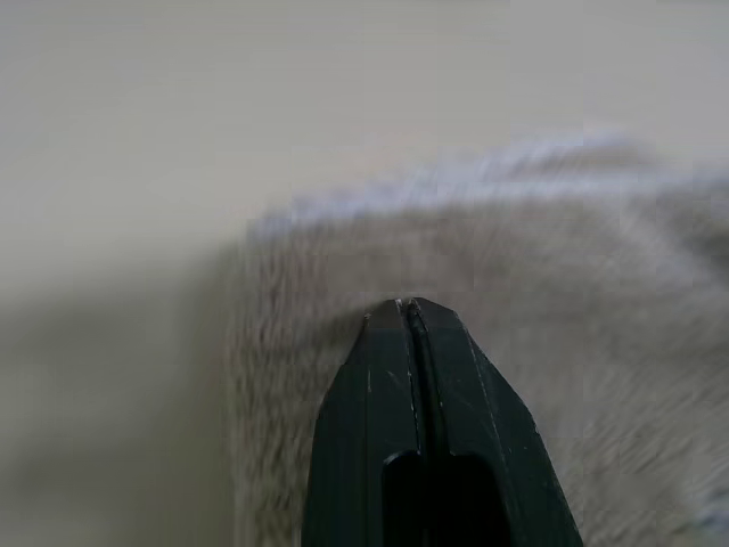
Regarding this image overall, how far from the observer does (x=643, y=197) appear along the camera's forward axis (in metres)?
0.121

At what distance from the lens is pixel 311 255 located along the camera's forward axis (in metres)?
0.100

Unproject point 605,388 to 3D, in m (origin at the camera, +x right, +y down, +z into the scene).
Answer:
(0.050, 0.023, 0.092)

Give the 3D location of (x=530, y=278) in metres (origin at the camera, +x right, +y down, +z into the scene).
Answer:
(0.039, 0.001, 0.106)

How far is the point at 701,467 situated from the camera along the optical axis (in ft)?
0.278

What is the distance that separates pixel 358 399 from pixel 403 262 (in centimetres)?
4.8

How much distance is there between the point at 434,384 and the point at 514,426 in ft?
0.040

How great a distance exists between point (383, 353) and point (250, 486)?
0.032 metres

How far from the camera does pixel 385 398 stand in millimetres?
64

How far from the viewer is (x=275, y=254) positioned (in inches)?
4.06

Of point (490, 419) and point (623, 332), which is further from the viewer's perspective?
point (623, 332)

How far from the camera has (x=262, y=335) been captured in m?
0.093

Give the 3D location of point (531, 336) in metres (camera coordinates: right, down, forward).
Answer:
(0.037, 0.014, 0.099)

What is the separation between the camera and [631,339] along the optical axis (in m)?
0.098

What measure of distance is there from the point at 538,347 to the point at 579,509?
0.032 meters

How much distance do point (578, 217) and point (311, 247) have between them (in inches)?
2.67

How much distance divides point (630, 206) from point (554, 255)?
30 millimetres

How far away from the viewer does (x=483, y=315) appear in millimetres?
102

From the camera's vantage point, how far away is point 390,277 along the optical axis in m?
0.103

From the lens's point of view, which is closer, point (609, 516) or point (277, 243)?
point (609, 516)
